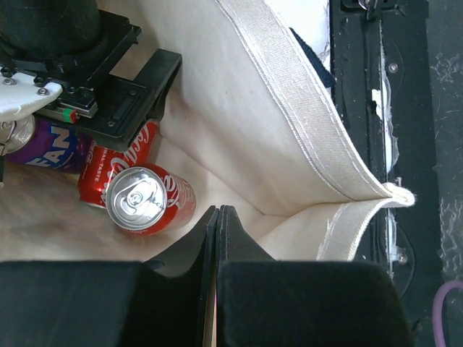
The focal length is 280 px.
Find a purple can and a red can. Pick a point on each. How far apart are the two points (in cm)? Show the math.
Purple can: at (39, 142), depth ~ 25.9 cm
Red can: at (150, 200), depth ~ 23.8 cm
Difference in the image plane ~ 12.1 cm
Depth difference = 25.9 - 23.8 = 2.1 cm
Straight-line distance = sqrt(difference in the image plane**2 + depth difference**2) = sqrt(12.1**2 + 2.1**2) = 12.3 cm
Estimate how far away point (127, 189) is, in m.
0.24
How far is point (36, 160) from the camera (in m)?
0.27
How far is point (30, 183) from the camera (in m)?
0.29
